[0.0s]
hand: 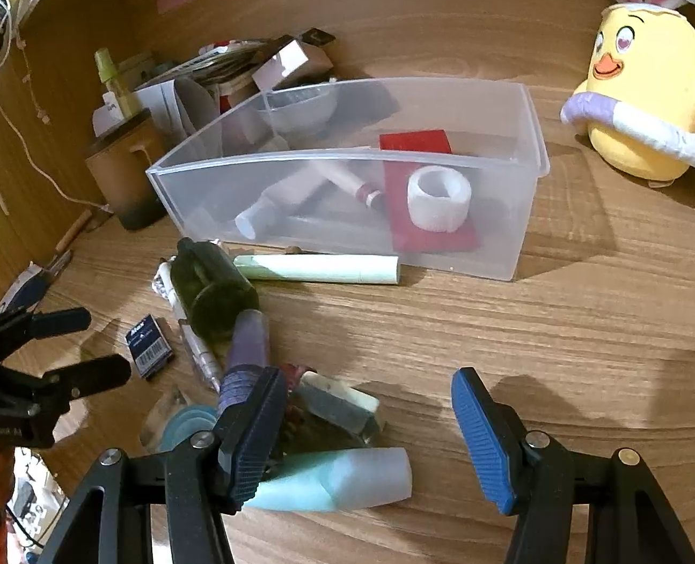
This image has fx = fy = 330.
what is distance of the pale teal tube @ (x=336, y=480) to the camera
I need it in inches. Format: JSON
{"result_in": 4.2}
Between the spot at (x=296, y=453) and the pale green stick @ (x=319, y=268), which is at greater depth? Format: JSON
{"result": "pale green stick @ (x=319, y=268)"}
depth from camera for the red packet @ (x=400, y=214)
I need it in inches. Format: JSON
{"result_in": 6.5}
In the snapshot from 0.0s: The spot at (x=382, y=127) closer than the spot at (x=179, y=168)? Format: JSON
{"result": false}
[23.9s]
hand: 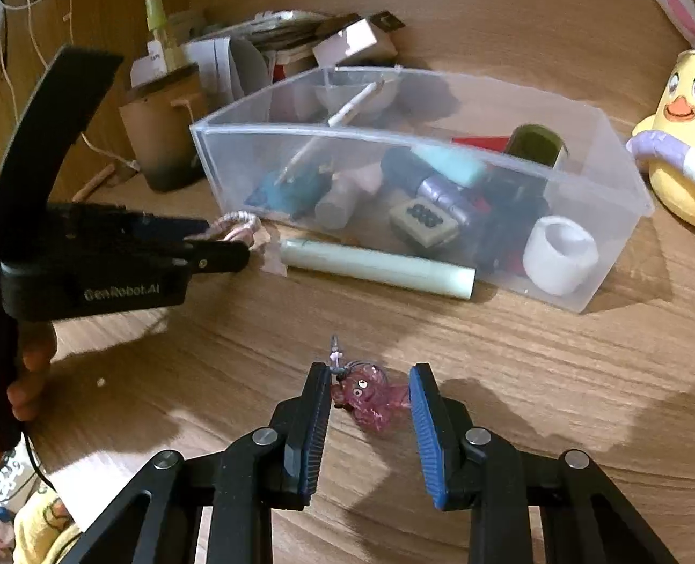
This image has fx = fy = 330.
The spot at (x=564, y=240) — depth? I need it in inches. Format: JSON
{"result_in": 4.8}
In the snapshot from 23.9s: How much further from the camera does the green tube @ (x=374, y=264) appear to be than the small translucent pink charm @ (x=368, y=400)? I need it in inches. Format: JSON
{"result_in": 1.8}
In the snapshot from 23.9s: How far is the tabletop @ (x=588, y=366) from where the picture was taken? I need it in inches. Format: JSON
{"result_in": 4.9}
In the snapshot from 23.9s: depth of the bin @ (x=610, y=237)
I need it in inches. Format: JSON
{"result_in": 4.2}
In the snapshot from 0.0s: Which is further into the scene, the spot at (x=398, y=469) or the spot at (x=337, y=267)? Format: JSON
{"result": "spot at (x=337, y=267)"}
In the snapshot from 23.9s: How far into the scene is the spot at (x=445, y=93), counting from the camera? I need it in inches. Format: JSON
{"result_in": 9.4}
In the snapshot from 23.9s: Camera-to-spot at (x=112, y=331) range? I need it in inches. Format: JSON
{"result_in": 6.9}
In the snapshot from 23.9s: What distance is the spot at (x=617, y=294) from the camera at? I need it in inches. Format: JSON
{"result_in": 5.8}
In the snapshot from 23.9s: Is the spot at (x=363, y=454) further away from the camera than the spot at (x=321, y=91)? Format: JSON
{"result": false}
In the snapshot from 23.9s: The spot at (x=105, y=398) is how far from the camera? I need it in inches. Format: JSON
{"result_in": 5.6}
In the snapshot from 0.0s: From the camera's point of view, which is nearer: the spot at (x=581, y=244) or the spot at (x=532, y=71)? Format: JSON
{"result": "spot at (x=581, y=244)"}
